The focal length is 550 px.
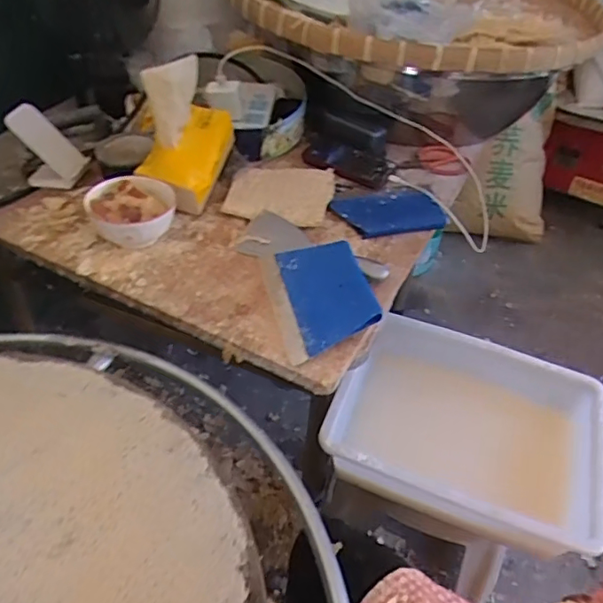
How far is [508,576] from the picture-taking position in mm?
1015

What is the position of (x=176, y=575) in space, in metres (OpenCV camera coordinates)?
(-0.100, 0.218, 0.438)

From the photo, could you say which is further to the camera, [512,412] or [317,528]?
[512,412]

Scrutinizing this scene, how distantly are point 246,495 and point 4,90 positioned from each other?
922 millimetres

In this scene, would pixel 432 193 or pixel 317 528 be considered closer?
pixel 317 528

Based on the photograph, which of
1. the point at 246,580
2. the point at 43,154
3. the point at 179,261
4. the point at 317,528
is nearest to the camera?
the point at 246,580

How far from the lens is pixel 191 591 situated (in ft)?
1.413

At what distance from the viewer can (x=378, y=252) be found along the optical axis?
80.1 centimetres

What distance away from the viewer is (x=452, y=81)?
2.981ft

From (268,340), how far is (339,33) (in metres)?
0.520

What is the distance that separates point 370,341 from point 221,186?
0.388 meters

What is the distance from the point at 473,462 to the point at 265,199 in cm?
54.1

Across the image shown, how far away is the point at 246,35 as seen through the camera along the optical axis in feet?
3.928

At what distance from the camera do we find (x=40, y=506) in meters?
0.472

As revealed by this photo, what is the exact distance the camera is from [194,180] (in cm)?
78.7

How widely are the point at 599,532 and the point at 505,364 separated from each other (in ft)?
0.871

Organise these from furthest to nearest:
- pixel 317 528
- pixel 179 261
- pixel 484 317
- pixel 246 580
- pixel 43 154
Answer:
1. pixel 484 317
2. pixel 43 154
3. pixel 179 261
4. pixel 317 528
5. pixel 246 580

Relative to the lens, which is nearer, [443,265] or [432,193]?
[432,193]

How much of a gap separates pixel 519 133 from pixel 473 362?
0.961m

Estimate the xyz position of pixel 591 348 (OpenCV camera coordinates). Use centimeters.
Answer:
(75.8, 12.2, 144.2)

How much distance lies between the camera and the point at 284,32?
0.921 m

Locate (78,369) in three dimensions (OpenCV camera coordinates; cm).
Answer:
(-23.5, 7.2, 58.1)

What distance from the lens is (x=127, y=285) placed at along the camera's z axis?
28.18 inches
